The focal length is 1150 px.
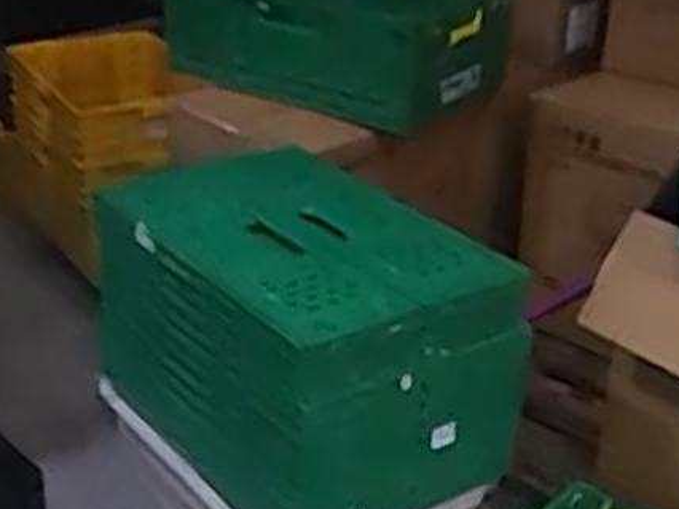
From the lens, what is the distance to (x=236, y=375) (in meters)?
1.599

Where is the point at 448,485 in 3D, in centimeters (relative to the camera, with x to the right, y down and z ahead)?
(15.4, 32.8, 165.0)

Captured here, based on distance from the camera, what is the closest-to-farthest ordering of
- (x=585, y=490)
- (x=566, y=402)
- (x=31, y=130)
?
(x=585, y=490)
(x=566, y=402)
(x=31, y=130)

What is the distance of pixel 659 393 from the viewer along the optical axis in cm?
172.9

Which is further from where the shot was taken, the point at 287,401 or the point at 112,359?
the point at 112,359

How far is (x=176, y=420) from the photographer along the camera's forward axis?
178.2 centimetres

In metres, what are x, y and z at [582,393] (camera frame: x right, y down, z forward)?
(0.477, 0.272, 2.296)

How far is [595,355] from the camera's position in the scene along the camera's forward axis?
2.298 meters

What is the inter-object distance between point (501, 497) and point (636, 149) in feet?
2.235

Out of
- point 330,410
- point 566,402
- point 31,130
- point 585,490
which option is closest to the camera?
point 330,410

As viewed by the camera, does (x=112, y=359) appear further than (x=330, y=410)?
Yes

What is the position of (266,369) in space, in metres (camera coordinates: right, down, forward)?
(-0.096, 0.151, 1.519)

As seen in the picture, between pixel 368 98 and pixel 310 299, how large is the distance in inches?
29.29

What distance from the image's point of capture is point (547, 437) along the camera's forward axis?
7.361ft

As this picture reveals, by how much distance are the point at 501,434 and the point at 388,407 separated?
22.4cm

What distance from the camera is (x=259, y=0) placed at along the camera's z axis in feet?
8.080

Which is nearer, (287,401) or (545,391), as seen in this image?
(287,401)

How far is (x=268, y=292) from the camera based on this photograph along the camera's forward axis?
5.191 feet

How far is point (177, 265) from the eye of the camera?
1691 millimetres

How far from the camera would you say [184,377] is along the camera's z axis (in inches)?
68.54

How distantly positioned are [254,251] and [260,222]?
0.098 m

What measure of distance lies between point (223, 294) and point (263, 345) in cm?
11.8

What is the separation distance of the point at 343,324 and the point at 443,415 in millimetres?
214
